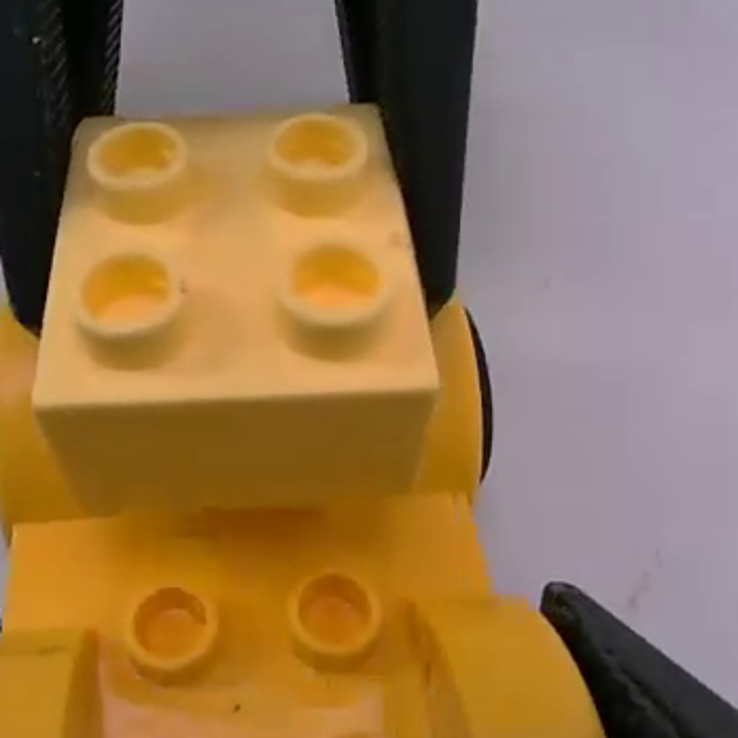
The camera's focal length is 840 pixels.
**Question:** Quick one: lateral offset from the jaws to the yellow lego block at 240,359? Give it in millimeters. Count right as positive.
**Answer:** -2

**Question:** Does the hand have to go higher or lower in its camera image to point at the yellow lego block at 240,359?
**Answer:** up

